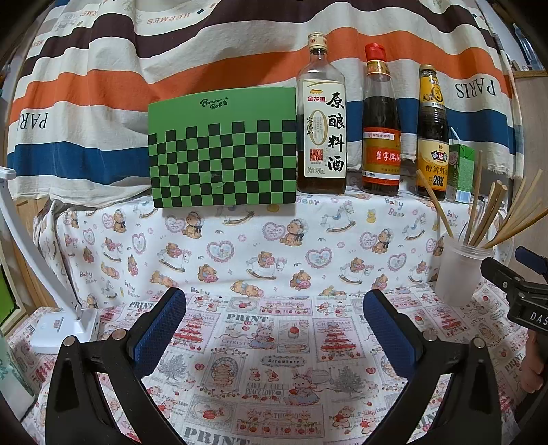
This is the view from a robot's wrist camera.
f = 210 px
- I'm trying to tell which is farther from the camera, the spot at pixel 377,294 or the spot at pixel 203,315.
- The spot at pixel 203,315.
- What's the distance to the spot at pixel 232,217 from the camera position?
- 0.260 m.
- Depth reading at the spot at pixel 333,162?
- 0.268 m.
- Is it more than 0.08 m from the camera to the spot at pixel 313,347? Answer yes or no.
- Yes.
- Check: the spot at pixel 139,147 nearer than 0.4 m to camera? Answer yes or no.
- Yes.
